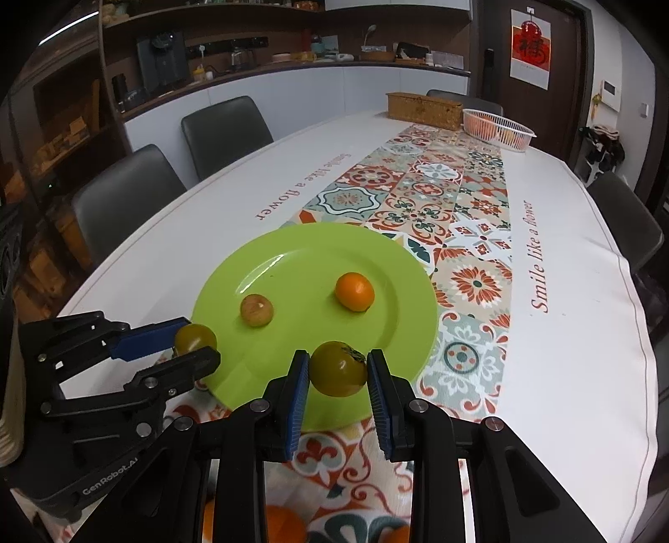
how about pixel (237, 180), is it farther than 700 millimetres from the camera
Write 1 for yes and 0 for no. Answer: 0
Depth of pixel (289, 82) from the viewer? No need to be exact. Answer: 106 centimetres
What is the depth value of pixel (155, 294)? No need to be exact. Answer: 26 centimetres
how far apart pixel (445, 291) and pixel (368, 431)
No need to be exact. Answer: 15 centimetres
